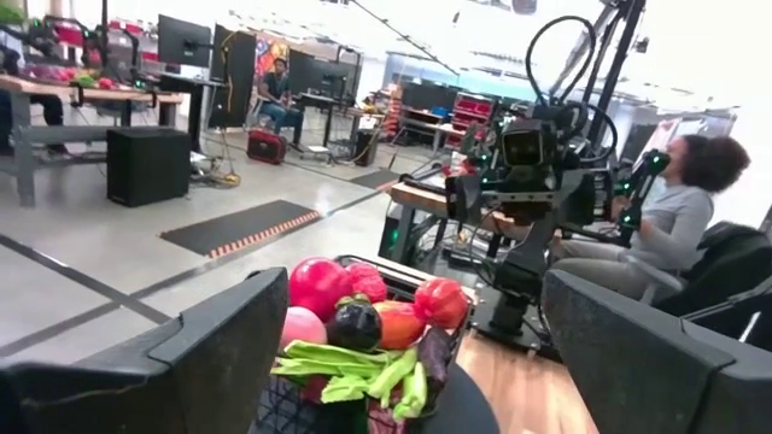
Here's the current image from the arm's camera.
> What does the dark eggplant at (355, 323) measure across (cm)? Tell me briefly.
The breadth of the dark eggplant at (355, 323) is about 5.9 cm.
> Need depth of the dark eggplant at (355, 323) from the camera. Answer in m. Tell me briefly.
Measured from the camera, the dark eggplant at (355, 323) is 0.426 m away.
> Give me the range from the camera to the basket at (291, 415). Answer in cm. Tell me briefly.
Seen from the camera, the basket at (291, 415) lies at a depth of 46.4 cm.
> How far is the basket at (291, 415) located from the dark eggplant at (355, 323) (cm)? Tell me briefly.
The basket at (291, 415) and the dark eggplant at (355, 323) sit about 15.0 cm from each other.
